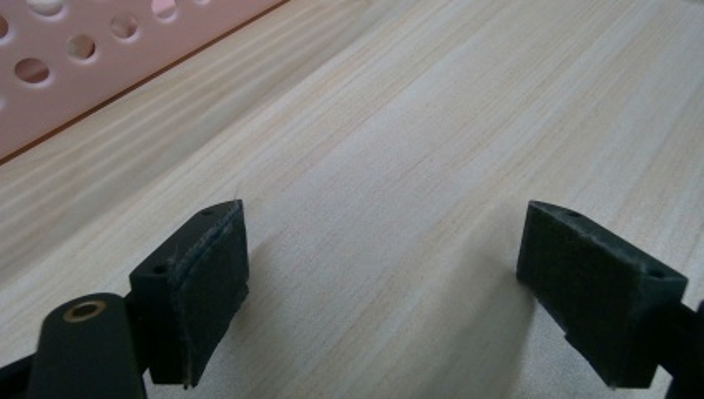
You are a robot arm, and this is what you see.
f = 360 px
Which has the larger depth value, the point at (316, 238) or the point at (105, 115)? Probably the point at (105, 115).
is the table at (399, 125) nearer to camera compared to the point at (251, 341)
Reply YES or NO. NO
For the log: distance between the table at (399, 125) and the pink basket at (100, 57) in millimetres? I get 104 mm.
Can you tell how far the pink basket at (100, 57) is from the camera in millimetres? Depth: 119 mm.
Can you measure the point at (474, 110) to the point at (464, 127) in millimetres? About 9 mm apart.
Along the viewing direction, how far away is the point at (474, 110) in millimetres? I'd say 134 mm.
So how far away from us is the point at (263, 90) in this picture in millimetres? Roughly 138 mm.
